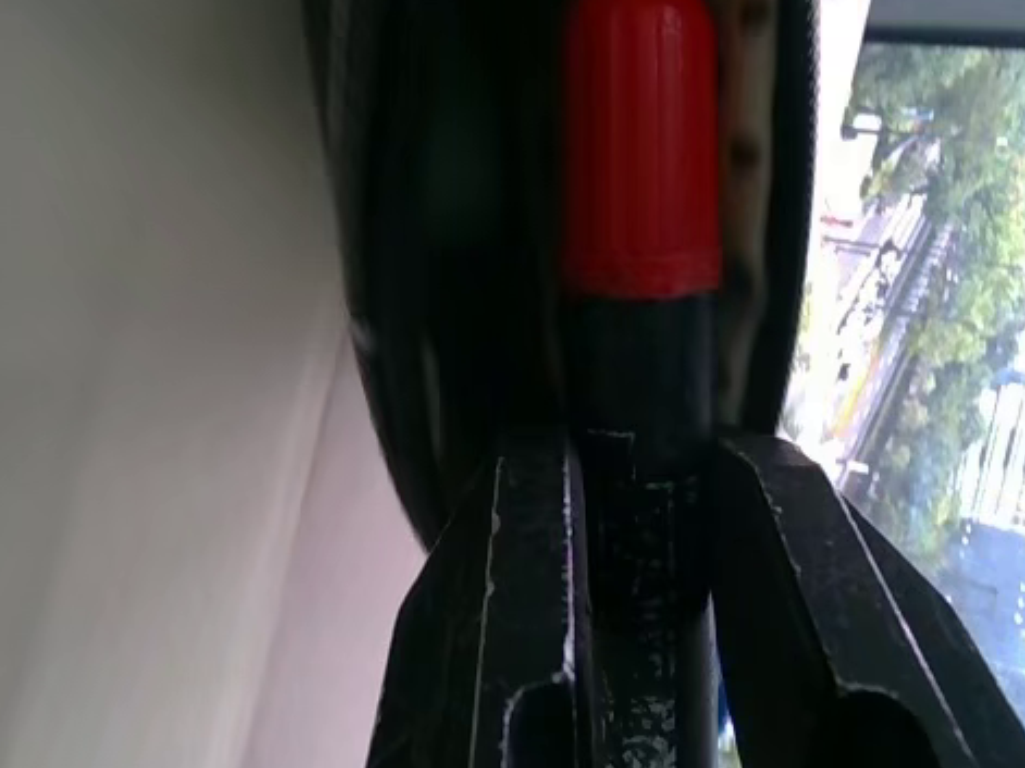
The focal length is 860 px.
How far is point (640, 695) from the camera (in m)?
0.090
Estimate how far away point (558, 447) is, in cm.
8.7
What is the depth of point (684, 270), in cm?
8.7
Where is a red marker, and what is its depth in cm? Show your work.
Position in the image: (636, 133)
Edges: (571, 412), (710, 412)
Span in the image = 710 - 571 = 139 px
Real span ≈ 1.5 cm
Depth = focal length * real span / span in the image = 860 * 1.5 / 139 = 9.3 cm
